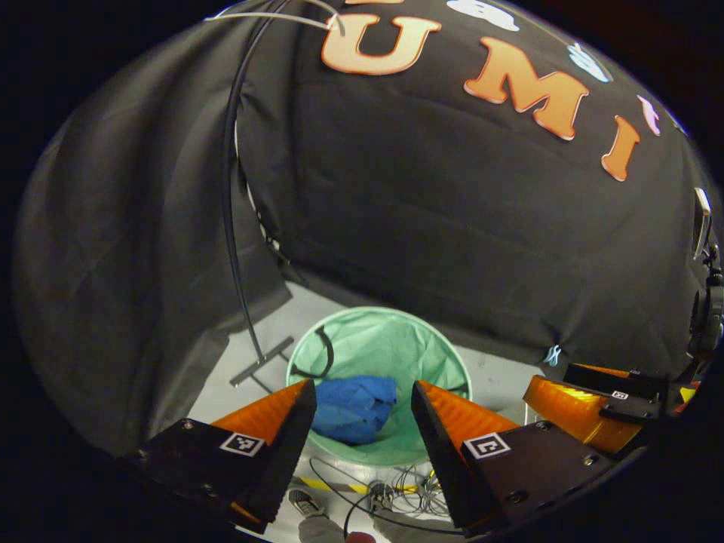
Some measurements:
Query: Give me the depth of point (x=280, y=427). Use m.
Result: about 0.090 m
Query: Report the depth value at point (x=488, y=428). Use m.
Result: about 0.082 m
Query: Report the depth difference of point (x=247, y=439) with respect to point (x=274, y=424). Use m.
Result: about -0.022 m
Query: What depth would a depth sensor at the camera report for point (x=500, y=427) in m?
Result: about 0.081 m
